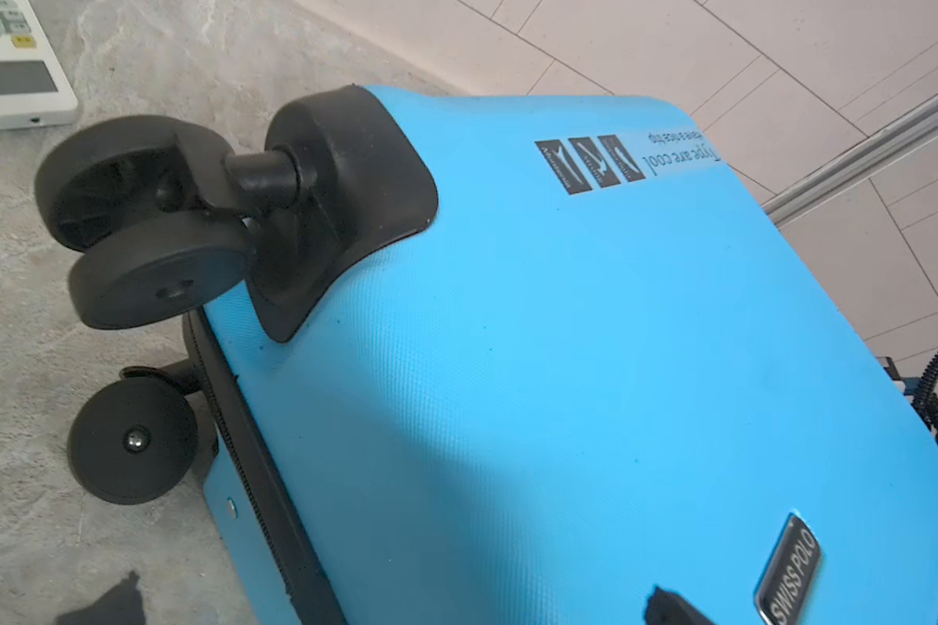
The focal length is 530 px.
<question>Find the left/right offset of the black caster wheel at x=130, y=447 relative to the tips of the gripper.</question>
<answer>Maybe 126mm to the left.</answer>
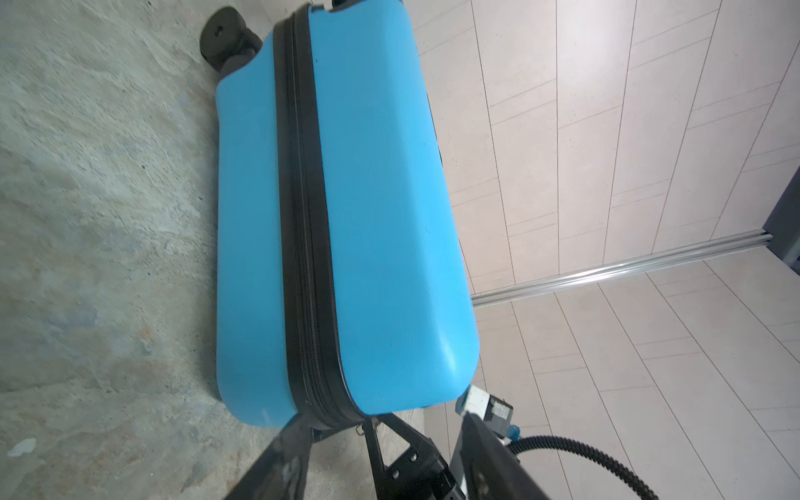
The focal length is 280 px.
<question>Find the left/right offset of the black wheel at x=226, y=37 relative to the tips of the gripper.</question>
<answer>Maybe 168mm to the left.</answer>
